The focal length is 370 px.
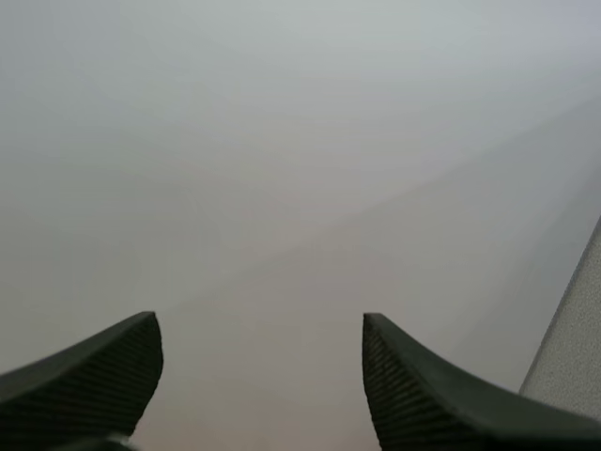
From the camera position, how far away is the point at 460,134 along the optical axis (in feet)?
1.249

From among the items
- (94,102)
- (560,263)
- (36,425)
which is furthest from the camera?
(560,263)

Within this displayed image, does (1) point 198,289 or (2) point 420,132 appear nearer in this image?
(2) point 420,132

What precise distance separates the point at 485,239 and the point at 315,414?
0.323m

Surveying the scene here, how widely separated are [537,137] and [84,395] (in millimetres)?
457

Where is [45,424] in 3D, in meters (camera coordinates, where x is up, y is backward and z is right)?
(-0.036, -0.067, -0.048)

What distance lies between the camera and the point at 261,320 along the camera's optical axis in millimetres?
437

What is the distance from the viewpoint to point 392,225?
40.8 centimetres

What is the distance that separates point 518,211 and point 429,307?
0.505 feet

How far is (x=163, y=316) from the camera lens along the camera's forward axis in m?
0.423

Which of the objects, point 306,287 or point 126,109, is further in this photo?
point 306,287

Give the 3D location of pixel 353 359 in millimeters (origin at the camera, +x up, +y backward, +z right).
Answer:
(-169, -471, 66)

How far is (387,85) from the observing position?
356mm

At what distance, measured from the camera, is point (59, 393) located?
0.070 m

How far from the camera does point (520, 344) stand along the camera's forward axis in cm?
49.1

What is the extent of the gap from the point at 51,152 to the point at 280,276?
26.1 centimetres

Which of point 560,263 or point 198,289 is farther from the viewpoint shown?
point 560,263

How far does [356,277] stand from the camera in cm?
42.8

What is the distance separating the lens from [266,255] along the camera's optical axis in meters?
0.405

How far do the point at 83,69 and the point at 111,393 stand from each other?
0.337m

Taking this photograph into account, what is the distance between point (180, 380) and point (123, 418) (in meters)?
0.409

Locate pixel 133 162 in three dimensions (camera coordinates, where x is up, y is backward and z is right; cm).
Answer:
(6.6, -35.7, -16.7)

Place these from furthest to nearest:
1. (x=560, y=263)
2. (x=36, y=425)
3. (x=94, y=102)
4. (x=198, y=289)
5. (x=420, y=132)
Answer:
(x=560, y=263) → (x=198, y=289) → (x=420, y=132) → (x=94, y=102) → (x=36, y=425)
